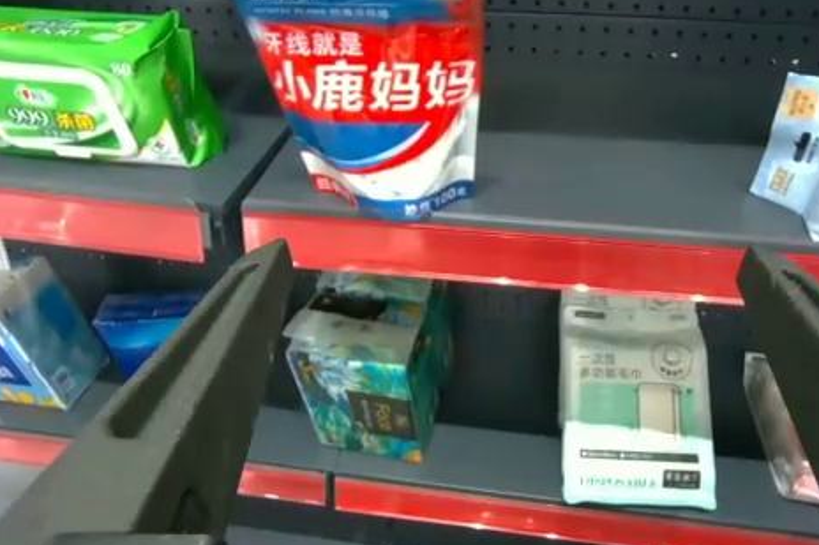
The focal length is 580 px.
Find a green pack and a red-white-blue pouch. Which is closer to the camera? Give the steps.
Green pack: at (62, 87), depth ~ 42.9 cm
Red-white-blue pouch: at (371, 96), depth ~ 37.4 cm
Comparison: 37.4 < 42.9
Closer to the camera: red-white-blue pouch
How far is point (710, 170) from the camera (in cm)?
47.5
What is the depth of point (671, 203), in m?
0.438
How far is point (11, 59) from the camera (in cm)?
42.2
